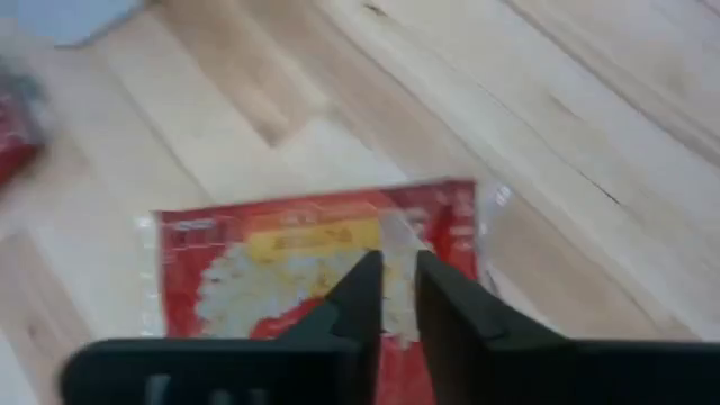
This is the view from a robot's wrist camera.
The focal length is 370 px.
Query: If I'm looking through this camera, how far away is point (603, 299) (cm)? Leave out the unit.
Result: 17.1
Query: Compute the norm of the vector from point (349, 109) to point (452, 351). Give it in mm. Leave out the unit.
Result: 163
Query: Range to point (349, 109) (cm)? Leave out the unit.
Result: 20.8
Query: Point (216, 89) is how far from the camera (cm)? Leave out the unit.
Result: 22.2
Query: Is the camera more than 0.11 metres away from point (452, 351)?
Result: no
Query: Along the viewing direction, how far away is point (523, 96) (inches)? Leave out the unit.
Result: 7.8
